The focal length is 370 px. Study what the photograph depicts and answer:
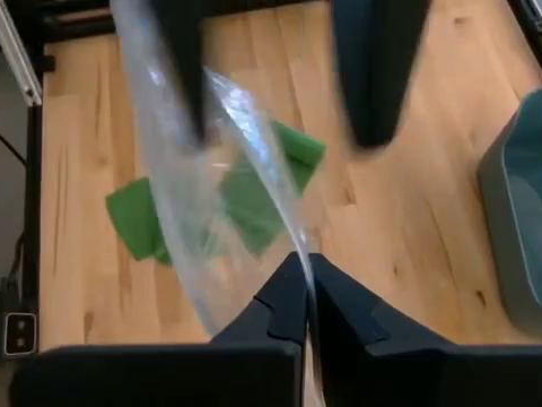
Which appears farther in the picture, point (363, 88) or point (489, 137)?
point (489, 137)

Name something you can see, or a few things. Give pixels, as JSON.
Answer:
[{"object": "clear plastic wrapper", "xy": [210, 193]}]

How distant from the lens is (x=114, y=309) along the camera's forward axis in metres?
0.43

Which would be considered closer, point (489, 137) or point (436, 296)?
point (436, 296)

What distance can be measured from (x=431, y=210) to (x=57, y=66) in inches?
22.57

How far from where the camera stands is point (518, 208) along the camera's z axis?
17.99 inches

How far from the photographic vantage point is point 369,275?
1.424ft

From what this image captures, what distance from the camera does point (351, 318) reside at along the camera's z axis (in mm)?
66

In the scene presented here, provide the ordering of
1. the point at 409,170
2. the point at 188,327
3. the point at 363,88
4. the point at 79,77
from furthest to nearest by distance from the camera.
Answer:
the point at 79,77 > the point at 409,170 > the point at 188,327 > the point at 363,88

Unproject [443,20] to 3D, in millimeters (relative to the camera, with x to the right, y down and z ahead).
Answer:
(265, -281, 556)

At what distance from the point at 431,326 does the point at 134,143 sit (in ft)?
1.45

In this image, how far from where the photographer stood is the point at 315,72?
531mm

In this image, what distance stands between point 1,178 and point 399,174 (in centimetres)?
139.7

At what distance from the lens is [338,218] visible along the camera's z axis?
45.8cm

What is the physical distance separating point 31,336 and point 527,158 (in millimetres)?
641

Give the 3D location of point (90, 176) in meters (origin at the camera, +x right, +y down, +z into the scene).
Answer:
(-0.239, -0.035, 0.484)

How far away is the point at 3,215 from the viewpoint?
4.096 ft

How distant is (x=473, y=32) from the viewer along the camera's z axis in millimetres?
548
